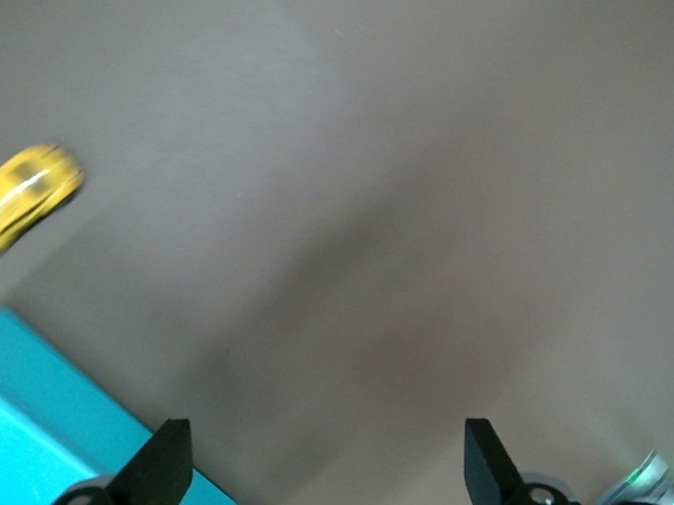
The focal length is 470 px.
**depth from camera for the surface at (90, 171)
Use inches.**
15.4 in

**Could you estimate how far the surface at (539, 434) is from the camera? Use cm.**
52.1 cm

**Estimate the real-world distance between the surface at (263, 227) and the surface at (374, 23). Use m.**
0.202 m

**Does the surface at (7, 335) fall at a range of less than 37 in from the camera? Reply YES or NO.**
YES

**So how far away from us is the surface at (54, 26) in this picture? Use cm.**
36.4 cm

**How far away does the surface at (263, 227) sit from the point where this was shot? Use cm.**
42.2 cm

